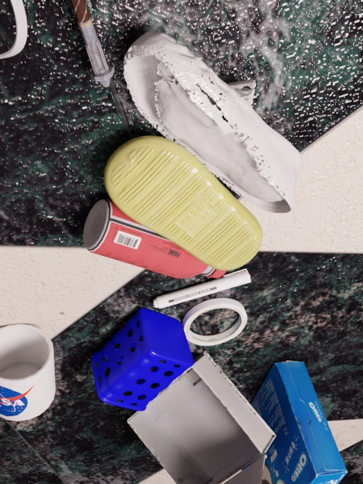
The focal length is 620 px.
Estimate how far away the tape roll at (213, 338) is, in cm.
87.6
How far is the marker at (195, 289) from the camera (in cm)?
81.7
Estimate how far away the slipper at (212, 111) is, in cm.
60.3
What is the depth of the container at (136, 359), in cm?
84.5
